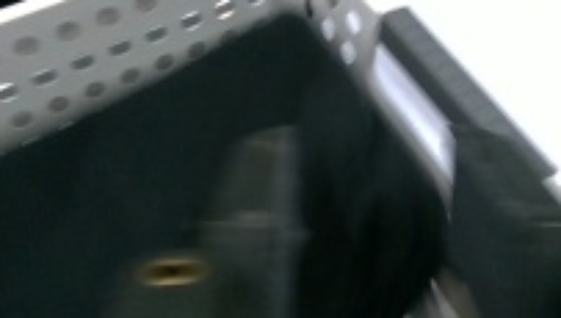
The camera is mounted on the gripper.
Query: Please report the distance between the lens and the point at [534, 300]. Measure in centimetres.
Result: ~7.3 cm
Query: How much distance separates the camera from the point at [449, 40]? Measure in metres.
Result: ~0.301 m
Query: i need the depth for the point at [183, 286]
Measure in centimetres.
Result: ~6.6 cm
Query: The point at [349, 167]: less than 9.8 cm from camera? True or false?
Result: false
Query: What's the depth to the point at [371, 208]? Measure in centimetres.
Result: ~20.9 cm
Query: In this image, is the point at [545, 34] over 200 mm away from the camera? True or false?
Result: true
